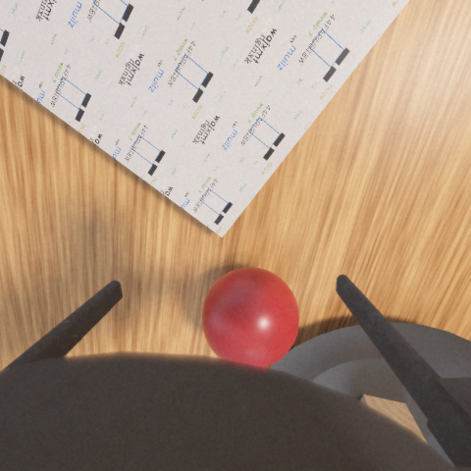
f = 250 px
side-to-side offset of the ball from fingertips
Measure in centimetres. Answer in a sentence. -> Relative to the jaws, the side-to-side position of the ball is 1.0 cm right.
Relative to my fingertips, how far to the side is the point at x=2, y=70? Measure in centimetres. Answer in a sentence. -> The side offset from the fingertips to the point at x=2, y=70 works out to 13.6 cm left.
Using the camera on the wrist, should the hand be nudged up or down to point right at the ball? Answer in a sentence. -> In image space, the end effector points at the ball after moving down.
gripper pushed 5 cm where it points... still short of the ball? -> Nope
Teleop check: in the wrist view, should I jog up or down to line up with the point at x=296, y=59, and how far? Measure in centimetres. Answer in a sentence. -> According to the wrist camera, the point at x=296, y=59 sits relative to the claw's center line at 10.7 cm up.
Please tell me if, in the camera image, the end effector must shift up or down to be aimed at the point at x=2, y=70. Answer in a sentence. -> In my own camera frame, to point at the point at x=2, y=70 I have to go up.
